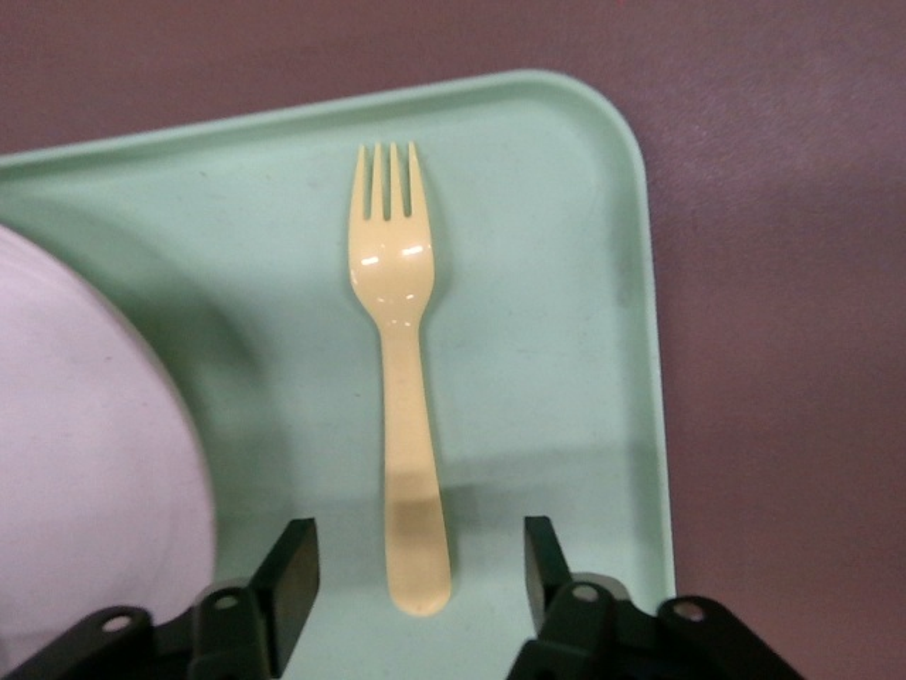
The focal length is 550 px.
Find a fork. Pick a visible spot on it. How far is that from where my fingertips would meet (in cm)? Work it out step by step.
Where the fingertips would meet: pixel (420, 541), depth ≈ 16.4 cm
Fork: pixel (401, 383), depth ≈ 17.6 cm
Forward = object depth − fingertip depth = 17.6 − 16.4 = 1.2 cm
Right of the fingertips ≈ -0.7 cm
Down from the fingertips ≈ -4.7 cm
Total distance = √(forward² + right² + down²) = √(1.2² + (-0.7)² + (-4.7)²) = 4.9 cm
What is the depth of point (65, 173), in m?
0.171
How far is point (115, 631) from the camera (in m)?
0.101
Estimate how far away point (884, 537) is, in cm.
19.1
